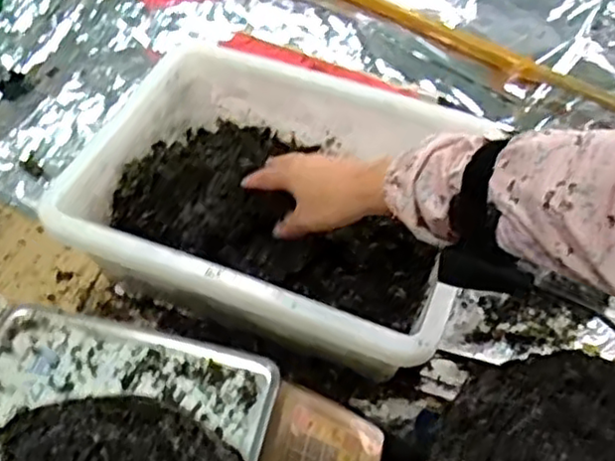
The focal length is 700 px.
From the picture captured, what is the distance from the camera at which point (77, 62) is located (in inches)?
36.36

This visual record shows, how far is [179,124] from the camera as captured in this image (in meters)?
0.774

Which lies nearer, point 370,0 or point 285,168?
point 285,168

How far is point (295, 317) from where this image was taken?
0.547m

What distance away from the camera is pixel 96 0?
98.3 centimetres

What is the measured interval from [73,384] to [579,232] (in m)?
0.378

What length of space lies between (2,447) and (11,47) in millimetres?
738

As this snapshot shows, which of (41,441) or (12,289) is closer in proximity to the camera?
(41,441)

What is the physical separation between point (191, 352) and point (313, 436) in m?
0.120

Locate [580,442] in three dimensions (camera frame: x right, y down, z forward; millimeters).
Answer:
(179, 139, 459)

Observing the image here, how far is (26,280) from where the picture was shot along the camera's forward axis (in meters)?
0.708

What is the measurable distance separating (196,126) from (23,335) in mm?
354

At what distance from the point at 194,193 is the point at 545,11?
602 mm

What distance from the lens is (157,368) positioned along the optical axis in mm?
537

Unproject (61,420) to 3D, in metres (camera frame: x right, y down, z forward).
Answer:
(-0.156, 0.121, 0.440)

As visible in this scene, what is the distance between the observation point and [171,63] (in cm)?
73.8

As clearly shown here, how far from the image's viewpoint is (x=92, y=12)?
0.973 m

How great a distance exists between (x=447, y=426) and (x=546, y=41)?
653 millimetres

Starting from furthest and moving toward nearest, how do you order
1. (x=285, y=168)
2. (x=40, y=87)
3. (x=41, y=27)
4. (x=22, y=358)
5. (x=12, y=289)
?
(x=41, y=27) → (x=40, y=87) → (x=12, y=289) → (x=285, y=168) → (x=22, y=358)

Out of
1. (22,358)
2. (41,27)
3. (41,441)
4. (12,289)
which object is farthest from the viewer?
(41,27)

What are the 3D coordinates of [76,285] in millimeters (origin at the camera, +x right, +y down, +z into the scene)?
(-235, 56, 702)

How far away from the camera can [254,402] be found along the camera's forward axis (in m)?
0.522

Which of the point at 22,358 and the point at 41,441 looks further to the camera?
the point at 22,358
